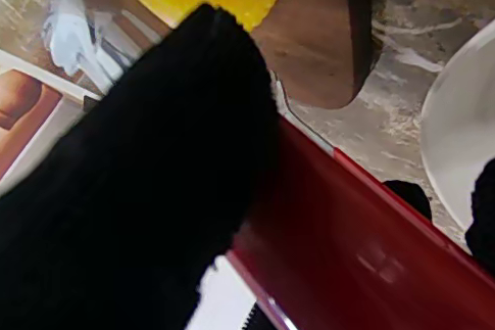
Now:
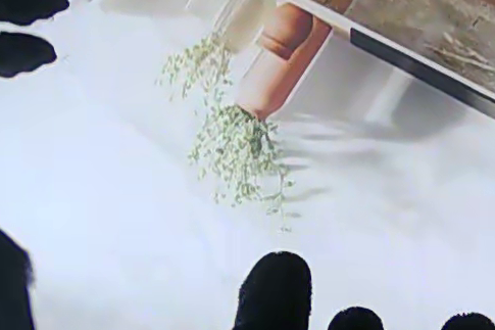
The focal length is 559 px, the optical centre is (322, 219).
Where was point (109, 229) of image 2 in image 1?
out of view
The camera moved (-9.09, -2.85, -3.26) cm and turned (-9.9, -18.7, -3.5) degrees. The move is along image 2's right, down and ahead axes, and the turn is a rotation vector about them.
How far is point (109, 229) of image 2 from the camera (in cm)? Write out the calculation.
Same point in image 1: out of view, so can't triangulate
Depth ~ 79.4 cm
